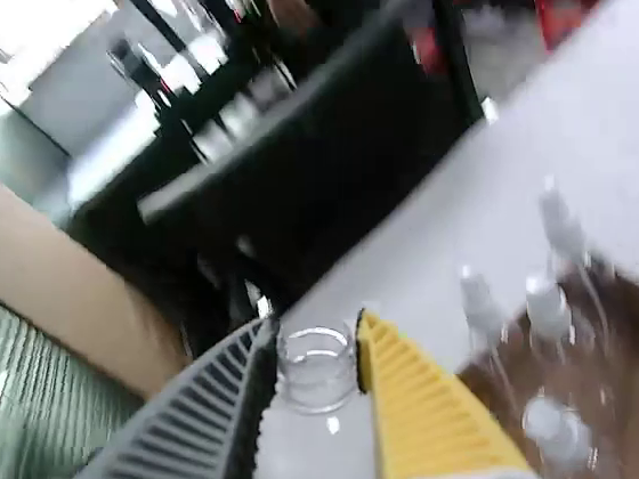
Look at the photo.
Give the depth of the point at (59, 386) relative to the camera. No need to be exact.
approximately 44 inches
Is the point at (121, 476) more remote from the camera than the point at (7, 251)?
no
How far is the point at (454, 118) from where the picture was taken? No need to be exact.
approximately 30 inches
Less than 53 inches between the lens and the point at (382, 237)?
yes
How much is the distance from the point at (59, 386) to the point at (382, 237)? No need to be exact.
approximately 34 inches
